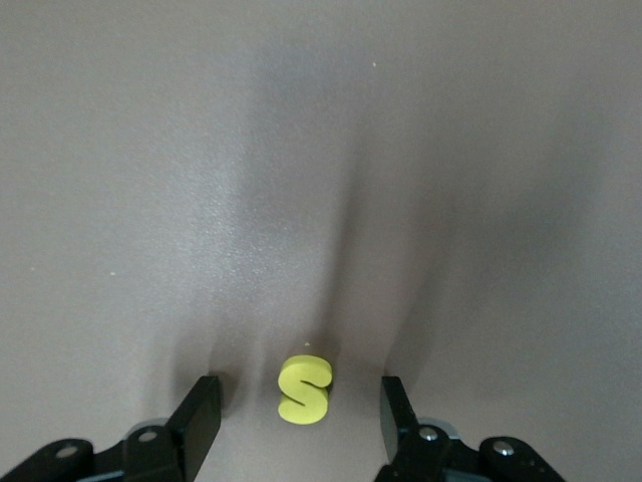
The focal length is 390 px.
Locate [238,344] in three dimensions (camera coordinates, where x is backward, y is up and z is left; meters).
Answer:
(-0.151, -0.039, 0.033)

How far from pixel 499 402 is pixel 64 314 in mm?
174

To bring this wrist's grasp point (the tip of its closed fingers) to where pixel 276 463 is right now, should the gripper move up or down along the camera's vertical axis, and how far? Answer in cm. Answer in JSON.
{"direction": "down", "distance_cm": 2.5}

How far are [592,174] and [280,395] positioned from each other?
0.145m

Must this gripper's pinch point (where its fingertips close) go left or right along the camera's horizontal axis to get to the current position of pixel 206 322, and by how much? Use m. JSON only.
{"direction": "left", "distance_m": 0.035}

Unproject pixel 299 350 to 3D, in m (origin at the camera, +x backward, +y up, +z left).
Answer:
(-0.151, -0.041, 0.010)

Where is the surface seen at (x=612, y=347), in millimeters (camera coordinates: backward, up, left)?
(-149, -40, -111)

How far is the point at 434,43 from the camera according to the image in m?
0.140

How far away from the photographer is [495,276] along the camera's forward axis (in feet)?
0.482

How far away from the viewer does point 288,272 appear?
0.486ft

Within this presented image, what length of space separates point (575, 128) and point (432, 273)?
74mm

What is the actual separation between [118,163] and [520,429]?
0.611 feet

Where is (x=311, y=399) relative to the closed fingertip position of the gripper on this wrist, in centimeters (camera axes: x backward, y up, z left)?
(1.9, 0.5, -0.6)

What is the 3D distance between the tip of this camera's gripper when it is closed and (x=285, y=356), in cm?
2.4

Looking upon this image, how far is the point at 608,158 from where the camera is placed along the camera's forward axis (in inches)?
5.61

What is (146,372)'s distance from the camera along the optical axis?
153mm

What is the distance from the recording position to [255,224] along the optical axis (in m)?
0.147

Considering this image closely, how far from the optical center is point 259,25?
0.140 metres

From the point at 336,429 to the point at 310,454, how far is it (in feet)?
0.049

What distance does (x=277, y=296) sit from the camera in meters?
0.149

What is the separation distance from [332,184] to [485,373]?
9.4cm

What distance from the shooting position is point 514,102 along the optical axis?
0.141 metres
